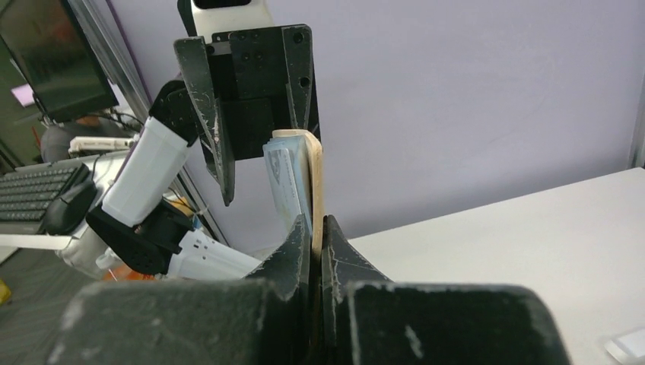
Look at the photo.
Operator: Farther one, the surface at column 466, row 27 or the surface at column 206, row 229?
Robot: the surface at column 206, row 229
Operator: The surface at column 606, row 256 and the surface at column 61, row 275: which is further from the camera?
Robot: the surface at column 61, row 275
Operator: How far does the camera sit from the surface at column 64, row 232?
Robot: 509 millimetres
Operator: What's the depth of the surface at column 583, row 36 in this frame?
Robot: 621 millimetres
